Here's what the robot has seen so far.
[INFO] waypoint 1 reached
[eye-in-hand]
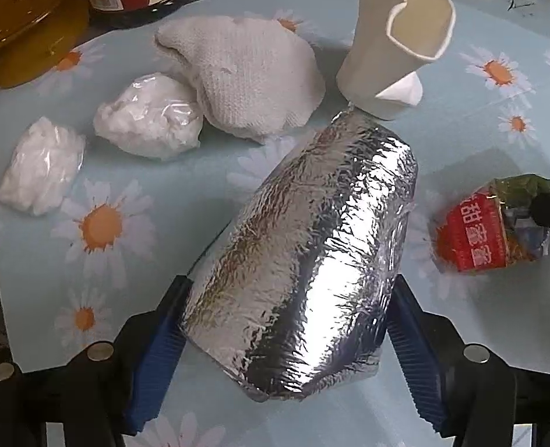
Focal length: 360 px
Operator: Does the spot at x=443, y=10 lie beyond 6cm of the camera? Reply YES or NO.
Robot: YES
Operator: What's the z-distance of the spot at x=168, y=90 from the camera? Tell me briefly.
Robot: I'd say 17.0cm.
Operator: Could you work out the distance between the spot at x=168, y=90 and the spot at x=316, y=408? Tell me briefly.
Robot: It comes to 17.3cm.
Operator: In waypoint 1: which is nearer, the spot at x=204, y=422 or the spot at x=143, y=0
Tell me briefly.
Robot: the spot at x=204, y=422
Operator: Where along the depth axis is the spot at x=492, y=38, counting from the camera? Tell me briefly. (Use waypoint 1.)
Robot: The depth is 24.6cm.
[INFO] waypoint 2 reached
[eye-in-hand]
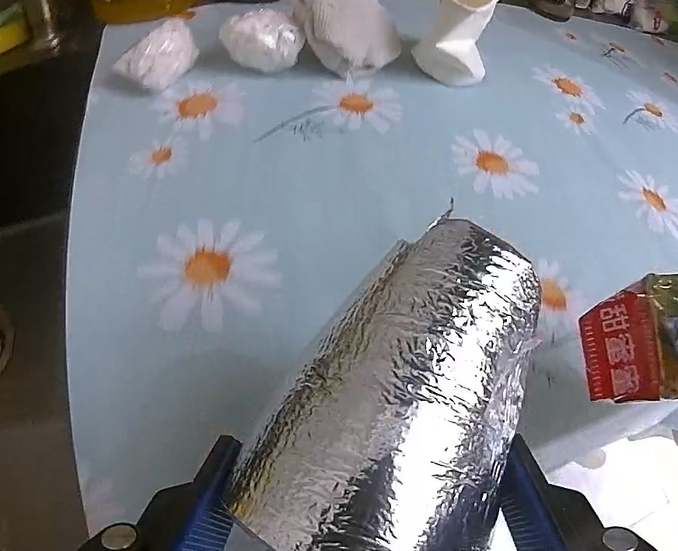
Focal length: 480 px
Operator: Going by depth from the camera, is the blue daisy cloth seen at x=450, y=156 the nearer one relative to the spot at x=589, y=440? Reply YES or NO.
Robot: NO
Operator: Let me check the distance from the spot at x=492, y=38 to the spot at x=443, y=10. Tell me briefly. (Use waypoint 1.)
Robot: Straight line: 16.7cm.
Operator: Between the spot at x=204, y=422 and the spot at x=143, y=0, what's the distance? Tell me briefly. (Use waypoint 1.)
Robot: Around 28.1cm, point to point.
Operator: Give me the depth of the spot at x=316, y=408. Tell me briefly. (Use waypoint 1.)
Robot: I'd say 15.5cm.
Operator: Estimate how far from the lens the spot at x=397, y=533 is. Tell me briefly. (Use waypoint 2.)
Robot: About 7.5cm from the camera.
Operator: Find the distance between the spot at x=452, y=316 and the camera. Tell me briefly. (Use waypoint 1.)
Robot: Depth: 16.9cm.
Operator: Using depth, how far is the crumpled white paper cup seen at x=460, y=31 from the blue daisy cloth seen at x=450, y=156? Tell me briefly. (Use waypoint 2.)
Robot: The distance is about 9.1cm.
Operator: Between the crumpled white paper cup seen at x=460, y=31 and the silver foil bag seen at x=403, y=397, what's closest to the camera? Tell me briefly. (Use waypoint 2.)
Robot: The silver foil bag is nearer the lens.
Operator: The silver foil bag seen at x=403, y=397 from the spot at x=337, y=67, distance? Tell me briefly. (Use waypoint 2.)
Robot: Approximately 28.8cm.
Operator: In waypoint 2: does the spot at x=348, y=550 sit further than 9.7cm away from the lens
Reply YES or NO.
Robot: NO
